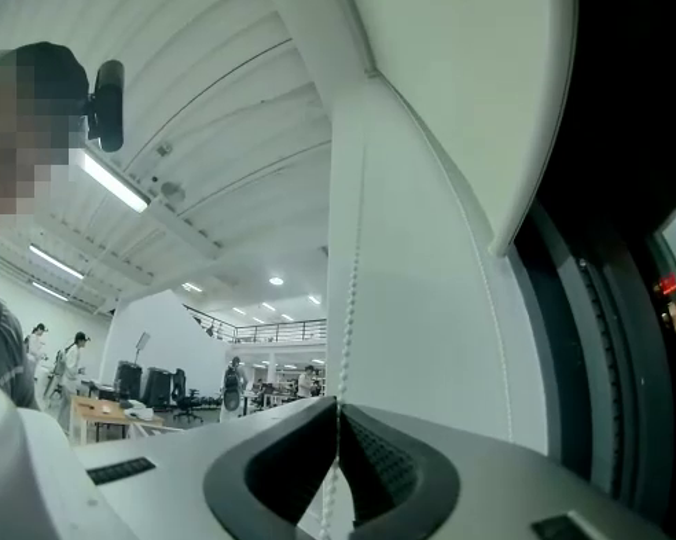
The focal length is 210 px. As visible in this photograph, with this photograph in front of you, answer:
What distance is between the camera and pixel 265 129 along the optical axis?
47.90 inches

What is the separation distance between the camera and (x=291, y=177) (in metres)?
1.556

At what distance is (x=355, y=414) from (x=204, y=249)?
2500 millimetres

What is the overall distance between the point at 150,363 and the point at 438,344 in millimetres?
5116

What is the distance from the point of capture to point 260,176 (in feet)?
4.995

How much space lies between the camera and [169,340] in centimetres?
354.2

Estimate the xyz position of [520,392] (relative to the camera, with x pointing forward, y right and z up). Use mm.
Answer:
(143, 182, -114)

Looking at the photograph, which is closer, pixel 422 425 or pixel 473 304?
pixel 422 425

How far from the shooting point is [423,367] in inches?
7.48

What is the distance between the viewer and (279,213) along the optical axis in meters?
1.856

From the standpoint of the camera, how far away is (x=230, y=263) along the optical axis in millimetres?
2149

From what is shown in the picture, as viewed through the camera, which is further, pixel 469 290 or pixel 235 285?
pixel 235 285

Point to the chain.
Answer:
[352, 296]

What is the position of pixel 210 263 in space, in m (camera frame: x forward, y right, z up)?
(2.174, -1.448, 0.109)

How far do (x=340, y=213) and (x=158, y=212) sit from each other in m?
2.120

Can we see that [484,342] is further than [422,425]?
Yes

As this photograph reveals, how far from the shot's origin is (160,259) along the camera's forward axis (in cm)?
234.5

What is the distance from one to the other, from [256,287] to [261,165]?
108.74 inches
